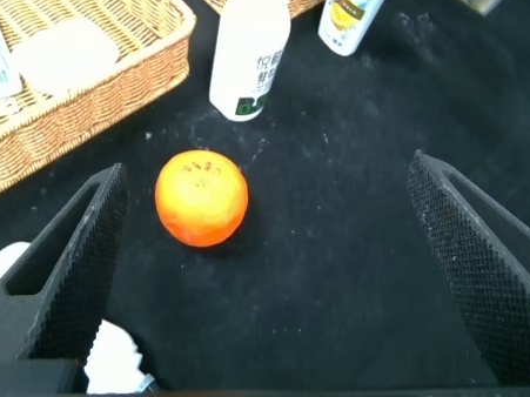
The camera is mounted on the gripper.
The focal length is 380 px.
Prompt: Where the orange at [201, 186] currently is, that's where the wavy white bottle at [256, 19] should go; what's the move in the camera's left/right, up/down and forward/back directions? Give it in mm.
Response: left: 40 millimetres, down: 128 millimetres, back: 21 millimetres

Prompt: Does the orange at [201, 186] exceed the width that fits between gripper fingers opened to 50 millimetres? Return a boolean.
Response: true

